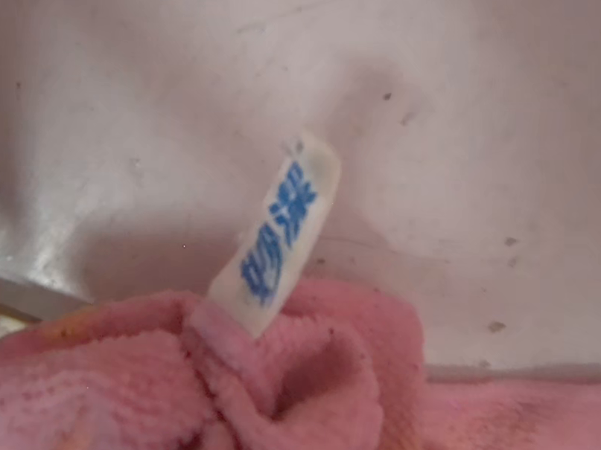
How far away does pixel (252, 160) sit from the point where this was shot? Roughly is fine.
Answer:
About 11 cm.
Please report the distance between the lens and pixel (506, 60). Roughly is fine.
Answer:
About 11 cm.
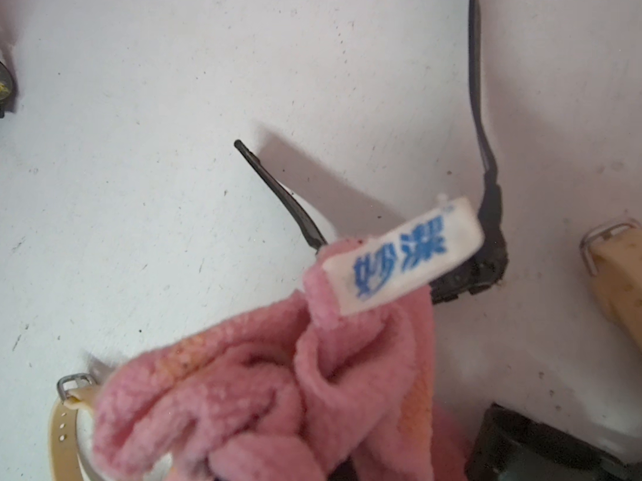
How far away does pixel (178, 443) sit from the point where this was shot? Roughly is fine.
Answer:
About 8 cm.
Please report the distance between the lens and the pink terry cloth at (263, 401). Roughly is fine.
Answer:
About 8 cm.
